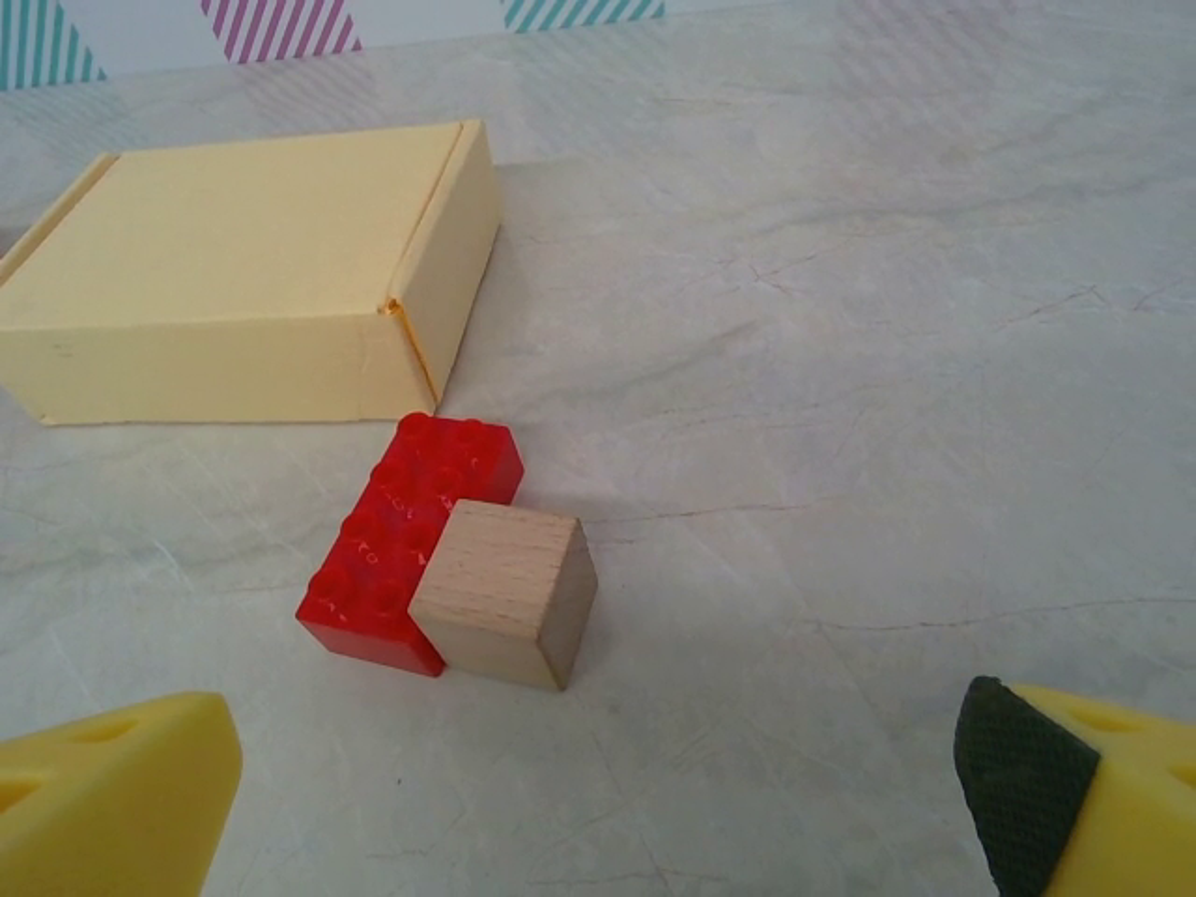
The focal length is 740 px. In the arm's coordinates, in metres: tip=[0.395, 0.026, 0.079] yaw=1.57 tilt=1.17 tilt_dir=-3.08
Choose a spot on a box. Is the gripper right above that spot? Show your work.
Box: at (288, 279)
Where the gripper would land: (648, 852)
Gap right in the picture ~ -0.094 m
Gap up in the picture ~ 0.143 m
Picture right, in the arm's axes = (cos(yaw), sin(yaw)) = (cos(1.57), sin(1.57)) = (0.001, 1.000)
Picture up, in the arm's axes = (-sin(yaw), cos(yaw)) = (-1.000, 0.001)
Move = gap right * picture right + gap up * picture up = -0.094 * (0.001, 1.000) + 0.143 * (-1.000, 0.001) = (-0.143, -0.094) m
New position = tip + move = (0.395, 0.026) + (-0.143, -0.094) = (0.252, -0.068) m
Length of the move = sqrt((-0.143)**2 + (-0.094)**2) = 0.171 m
Lined up (within 0.02 m)? 0.171 >= 0.02, so no
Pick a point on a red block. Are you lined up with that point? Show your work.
Red block: at (438, 462)
Where the gripper would land: (648, 852)
Gap right in the picture ~ -0.048 m
Gap up in the picture ~ 0.087 m
Picture right, in the arm's axes = (cos(yaw), sin(yaw)) = (cos(1.57), sin(1.57)) = (0.001, 1.000)
Picture up, in the arm's axes = (-sin(yaw), cos(yaw)) = (-1.000, 0.001)
Move = gap right * picture right + gap up * picture up = -0.048 * (0.001, 1.000) + 0.087 * (-1.000, 0.001) = (-0.087, -0.048) m
New position = tip + move = (0.395, 0.026) + (-0.087, -0.048) = (0.308, -0.022) m
Length of the move = sqrt((-0.087)**2 + (-0.048)**2) = 0.099 m
Lined up (within 0.02 m)? 0.099 >= 0.02, so no
